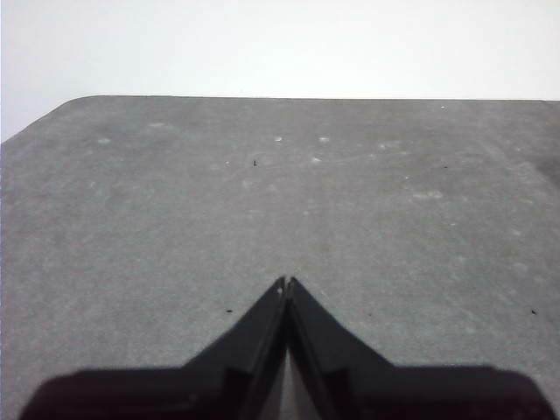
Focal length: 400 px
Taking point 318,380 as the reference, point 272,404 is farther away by 2.4 centimetres.
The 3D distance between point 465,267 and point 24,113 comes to 78.5 centimetres.
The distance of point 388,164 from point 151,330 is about 34.1 centimetres.
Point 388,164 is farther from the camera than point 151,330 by 22.6 centimetres.
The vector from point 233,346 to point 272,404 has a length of 2.4 centimetres.
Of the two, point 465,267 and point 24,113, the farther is point 24,113.
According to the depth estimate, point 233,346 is 8.6 centimetres from the camera.
